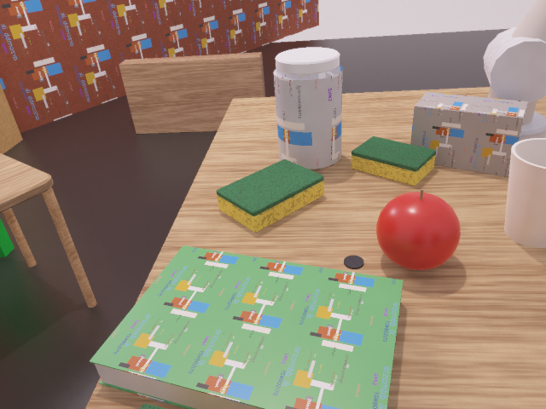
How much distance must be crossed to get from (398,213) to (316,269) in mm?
88

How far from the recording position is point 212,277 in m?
0.390

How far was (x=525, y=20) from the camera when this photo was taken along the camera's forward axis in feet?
1.809

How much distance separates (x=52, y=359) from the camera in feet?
4.037

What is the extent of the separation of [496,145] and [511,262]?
18.4 centimetres

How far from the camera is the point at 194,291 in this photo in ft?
1.231

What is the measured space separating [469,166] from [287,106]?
249 mm

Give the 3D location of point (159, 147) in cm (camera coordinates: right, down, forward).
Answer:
(-63.5, -31.6, 244.3)

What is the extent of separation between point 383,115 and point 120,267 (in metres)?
1.148

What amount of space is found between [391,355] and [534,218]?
218 millimetres

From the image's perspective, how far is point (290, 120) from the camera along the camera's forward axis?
56.8cm

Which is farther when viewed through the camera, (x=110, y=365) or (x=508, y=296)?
(x=508, y=296)

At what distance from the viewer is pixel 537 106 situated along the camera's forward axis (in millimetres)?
745

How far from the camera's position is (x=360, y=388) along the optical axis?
28.6cm

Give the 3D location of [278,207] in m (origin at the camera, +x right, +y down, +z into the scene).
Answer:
(0.006, 0.003, 0.495)

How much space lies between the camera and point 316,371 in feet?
0.980

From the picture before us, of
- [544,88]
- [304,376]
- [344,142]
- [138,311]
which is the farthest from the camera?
[344,142]

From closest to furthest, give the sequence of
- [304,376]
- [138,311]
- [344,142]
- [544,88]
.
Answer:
[304,376]
[138,311]
[544,88]
[344,142]

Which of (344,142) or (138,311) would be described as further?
(344,142)

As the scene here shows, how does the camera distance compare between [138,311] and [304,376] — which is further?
[138,311]

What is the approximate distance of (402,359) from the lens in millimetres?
333

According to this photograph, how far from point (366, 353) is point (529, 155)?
0.278 metres

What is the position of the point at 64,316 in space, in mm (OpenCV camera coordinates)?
(-652, 351, 1370)
